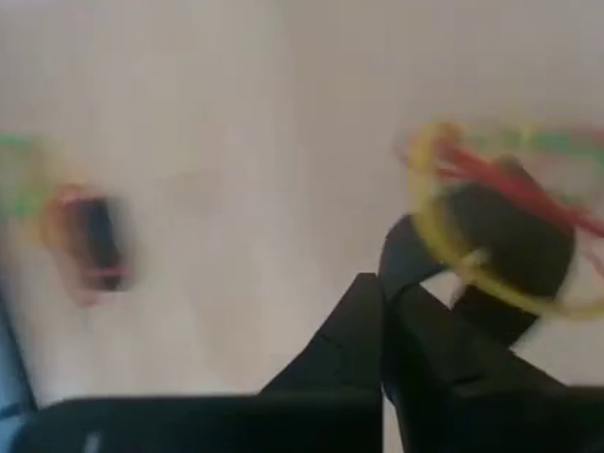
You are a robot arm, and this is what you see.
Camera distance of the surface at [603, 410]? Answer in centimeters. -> Close to 3.3 centimeters.
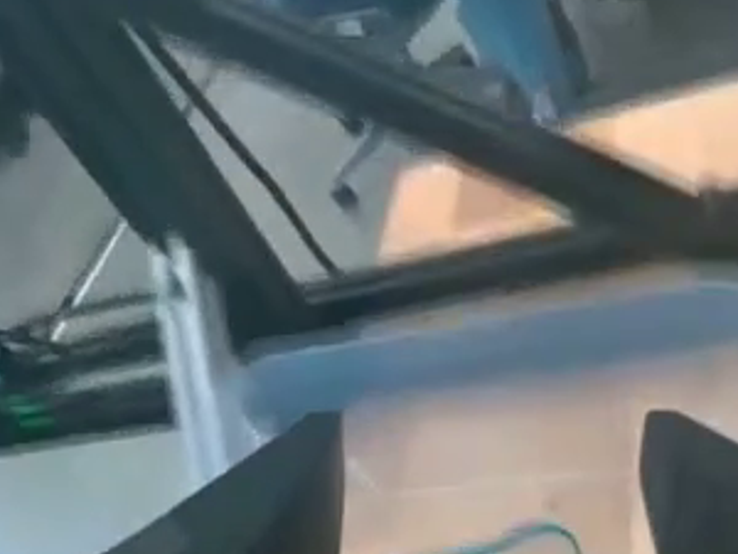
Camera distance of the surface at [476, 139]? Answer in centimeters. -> Close to 28.0 centimeters.
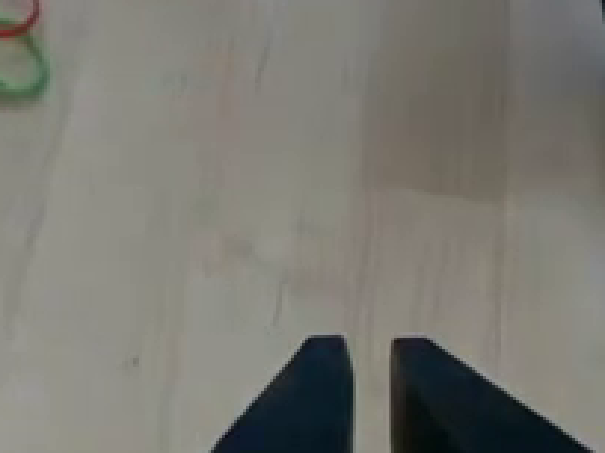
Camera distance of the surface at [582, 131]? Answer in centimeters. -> Close to 32.5 centimeters.
